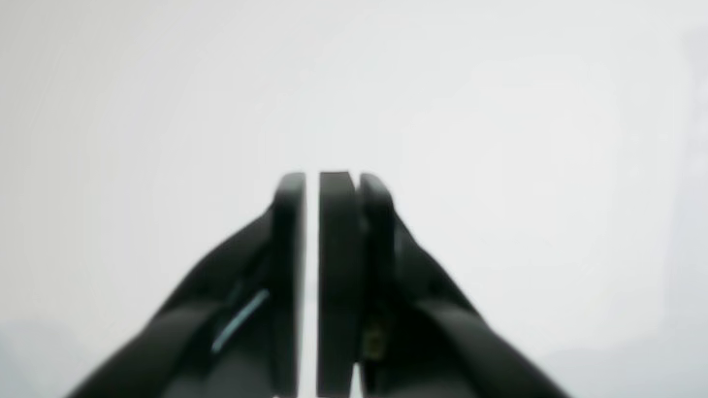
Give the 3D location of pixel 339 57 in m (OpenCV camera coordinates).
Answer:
(-0.014, -0.126, 0.487)

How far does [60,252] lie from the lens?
0.480m

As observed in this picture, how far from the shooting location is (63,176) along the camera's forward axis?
1.526 feet

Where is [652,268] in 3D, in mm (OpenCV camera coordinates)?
(324, 77, 587)

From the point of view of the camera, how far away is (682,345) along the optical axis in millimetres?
610

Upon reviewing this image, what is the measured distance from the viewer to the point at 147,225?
488 millimetres

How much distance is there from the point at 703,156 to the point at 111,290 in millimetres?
618

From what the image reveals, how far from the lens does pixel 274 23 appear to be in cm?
47.0

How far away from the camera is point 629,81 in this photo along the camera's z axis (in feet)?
1.773

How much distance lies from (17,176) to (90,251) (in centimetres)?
9.1

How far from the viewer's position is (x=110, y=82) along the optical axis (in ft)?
1.497

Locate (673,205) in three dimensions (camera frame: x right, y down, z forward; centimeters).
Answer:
(33.8, 0.8, 57.6)

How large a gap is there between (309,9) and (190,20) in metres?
0.103

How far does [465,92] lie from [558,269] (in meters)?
0.215

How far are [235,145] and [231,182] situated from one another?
0.036 meters

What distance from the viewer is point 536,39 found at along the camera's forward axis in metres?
0.516

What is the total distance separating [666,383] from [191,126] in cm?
60.0

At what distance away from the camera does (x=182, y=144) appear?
0.478m
